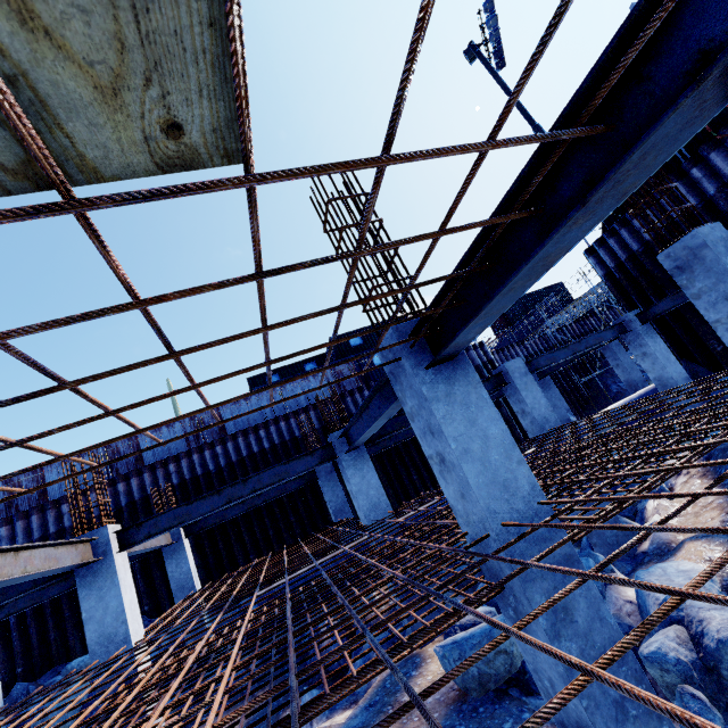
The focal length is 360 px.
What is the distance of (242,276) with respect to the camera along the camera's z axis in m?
1.43

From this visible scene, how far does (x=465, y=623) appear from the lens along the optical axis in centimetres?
580

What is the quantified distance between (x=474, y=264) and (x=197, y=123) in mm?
1764

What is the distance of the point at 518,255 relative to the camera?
87.8 inches

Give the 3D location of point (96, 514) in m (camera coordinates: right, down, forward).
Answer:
(-10.77, 6.06, 14.63)

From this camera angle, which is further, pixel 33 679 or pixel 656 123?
pixel 33 679

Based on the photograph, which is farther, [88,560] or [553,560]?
[88,560]

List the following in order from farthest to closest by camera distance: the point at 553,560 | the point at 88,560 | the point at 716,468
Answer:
the point at 716,468 → the point at 88,560 → the point at 553,560

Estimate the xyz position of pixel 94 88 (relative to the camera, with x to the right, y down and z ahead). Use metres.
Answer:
(-0.64, -0.65, 0.86)

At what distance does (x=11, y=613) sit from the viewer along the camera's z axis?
32.1ft

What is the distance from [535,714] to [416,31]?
6.30ft

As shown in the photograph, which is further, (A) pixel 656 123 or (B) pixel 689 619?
(B) pixel 689 619

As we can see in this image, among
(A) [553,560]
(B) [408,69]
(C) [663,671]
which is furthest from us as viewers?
(C) [663,671]

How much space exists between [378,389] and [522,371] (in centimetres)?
614

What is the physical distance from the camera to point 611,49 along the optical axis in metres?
1.36

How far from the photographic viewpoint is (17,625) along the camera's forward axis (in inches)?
510

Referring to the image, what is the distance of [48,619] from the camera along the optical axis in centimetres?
1316

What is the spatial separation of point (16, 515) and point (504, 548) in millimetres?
19052

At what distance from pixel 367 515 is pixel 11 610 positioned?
1044 centimetres

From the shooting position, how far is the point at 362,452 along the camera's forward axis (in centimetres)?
805

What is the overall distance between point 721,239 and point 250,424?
1892 centimetres

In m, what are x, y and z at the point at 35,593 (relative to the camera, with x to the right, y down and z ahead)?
(-9.06, 6.33, 10.05)

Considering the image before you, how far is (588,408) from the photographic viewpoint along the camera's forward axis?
2611 centimetres
